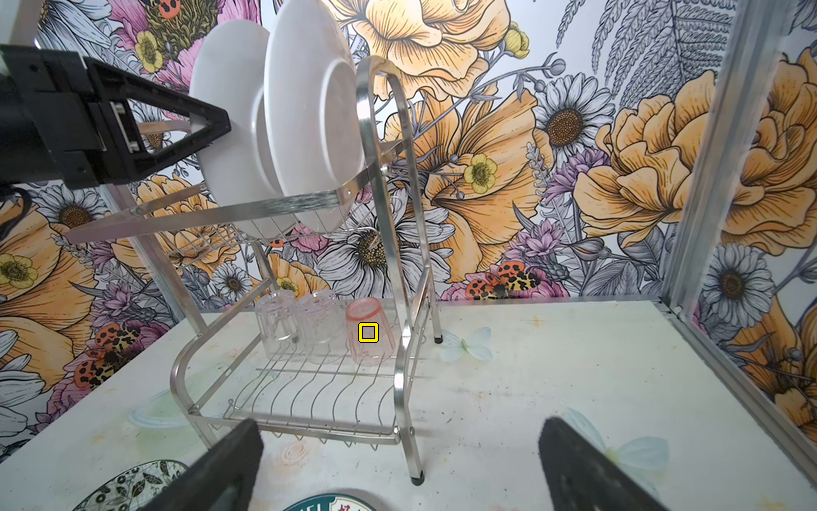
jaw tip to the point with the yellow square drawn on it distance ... 0.334 m
